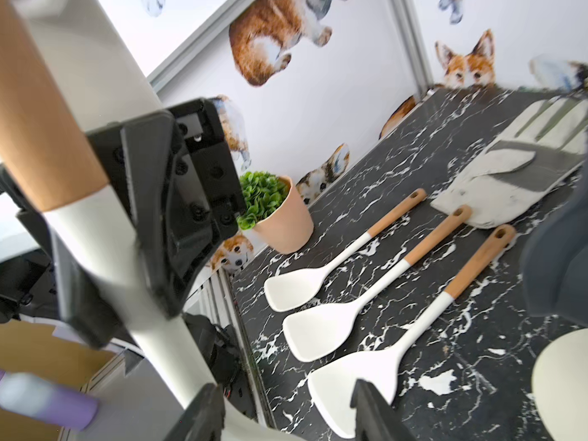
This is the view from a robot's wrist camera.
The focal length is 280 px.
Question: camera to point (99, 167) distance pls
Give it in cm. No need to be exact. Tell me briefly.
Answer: Relative to the camera, point (99, 167) sits at a depth of 7 centimetres.

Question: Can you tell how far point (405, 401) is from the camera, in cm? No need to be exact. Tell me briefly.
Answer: In this image, the depth of point (405, 401) is roughly 34 centimetres.

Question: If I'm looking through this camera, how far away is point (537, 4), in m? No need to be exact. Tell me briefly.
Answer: The depth of point (537, 4) is 0.49 metres.

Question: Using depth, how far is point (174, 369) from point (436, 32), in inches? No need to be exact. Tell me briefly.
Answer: Taking depth into account, point (174, 369) and point (436, 32) are 33 inches apart.

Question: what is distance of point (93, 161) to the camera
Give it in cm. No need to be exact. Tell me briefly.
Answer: The range from the camera to point (93, 161) is 7 centimetres.

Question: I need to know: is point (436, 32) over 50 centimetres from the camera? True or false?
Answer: True.

